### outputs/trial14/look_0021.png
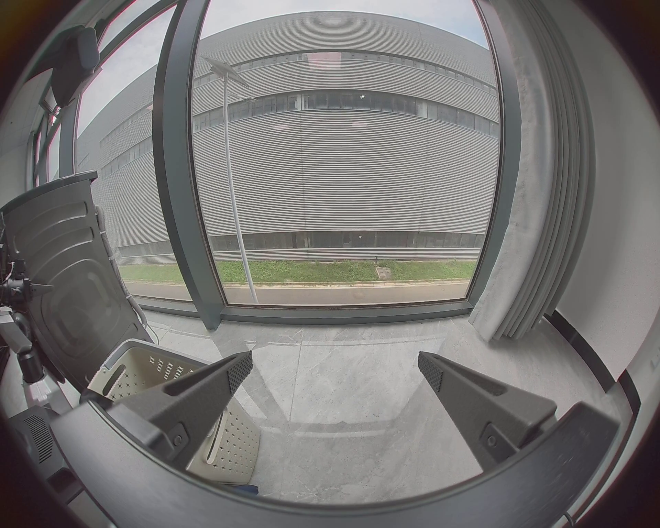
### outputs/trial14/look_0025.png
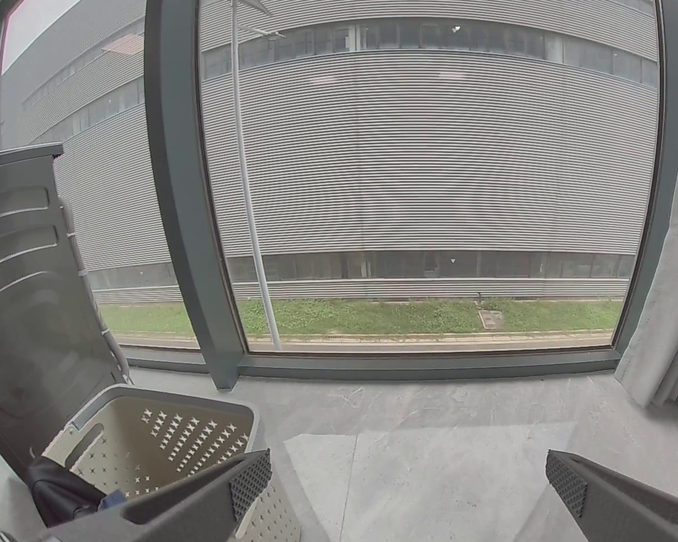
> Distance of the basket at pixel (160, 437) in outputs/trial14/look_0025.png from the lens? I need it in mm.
522
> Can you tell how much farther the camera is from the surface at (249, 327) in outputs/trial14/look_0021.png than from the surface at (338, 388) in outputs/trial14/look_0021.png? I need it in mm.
278
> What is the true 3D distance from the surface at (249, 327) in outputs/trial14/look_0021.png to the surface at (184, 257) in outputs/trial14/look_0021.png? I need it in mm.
466
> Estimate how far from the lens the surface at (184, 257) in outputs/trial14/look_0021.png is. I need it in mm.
630
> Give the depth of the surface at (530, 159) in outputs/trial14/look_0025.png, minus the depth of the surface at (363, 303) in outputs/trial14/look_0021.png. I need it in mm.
-223
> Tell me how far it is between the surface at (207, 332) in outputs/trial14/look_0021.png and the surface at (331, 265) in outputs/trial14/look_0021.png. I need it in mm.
740
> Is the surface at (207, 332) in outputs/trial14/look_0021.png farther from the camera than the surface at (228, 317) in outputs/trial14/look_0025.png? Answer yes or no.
no
